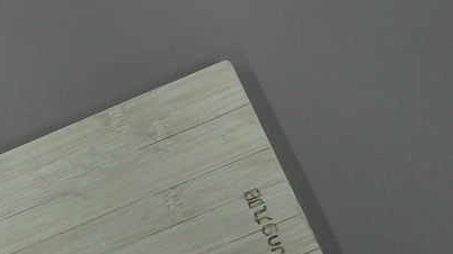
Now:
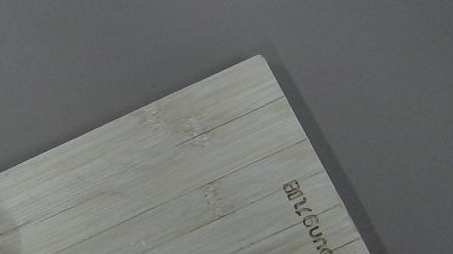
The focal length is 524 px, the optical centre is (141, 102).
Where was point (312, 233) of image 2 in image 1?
[271, 241]
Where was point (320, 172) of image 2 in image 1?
[282, 181]
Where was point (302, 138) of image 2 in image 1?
[265, 147]
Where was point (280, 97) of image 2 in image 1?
[245, 104]
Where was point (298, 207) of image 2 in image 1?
[258, 215]
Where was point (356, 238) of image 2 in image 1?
[315, 249]
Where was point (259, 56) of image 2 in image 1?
[226, 62]
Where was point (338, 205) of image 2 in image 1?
[298, 214]
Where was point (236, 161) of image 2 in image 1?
[199, 166]
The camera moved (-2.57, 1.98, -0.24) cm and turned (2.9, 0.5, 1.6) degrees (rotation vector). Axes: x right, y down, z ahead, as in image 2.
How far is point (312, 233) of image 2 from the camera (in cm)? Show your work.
Match in image 1: (271, 241)
Lens distortion: small
Without the rotation = (271, 241) rotated by (-2.9, -0.5, -1.6) degrees = (272, 266)
Disparity in x = 272 - 312 = -40 px
Pixels from centre = 272 - 141 = 131 px
Depth = (focal length · move right - pixels from centre · move ahead) / disparity = (524 · (-2.57) - 131 · (-0.24)) / (-40) = (-1346.68 - (-31.44)) / (-40) = -1315.24 / (-40) = 32.9 cm
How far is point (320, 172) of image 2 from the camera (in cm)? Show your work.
Match in image 1: (282, 181)
Lens distortion: small
Without the rotation = (282, 181) rotated by (-2.9, -0.5, -1.6) degrees = (281, 204)
Disparity in x = 281 - 320 = -39 px
Pixels from centre = 281 - 141 = 140 px
Depth = (focal length · move right - pixels from centre · move ahead) / disparity = (524 · (-2.57) - 140 · (-0.24)) / (-39) = (-1346.68 - (-33.6)) / (-39) = -1313.08 / (-39) = 33.7 cm
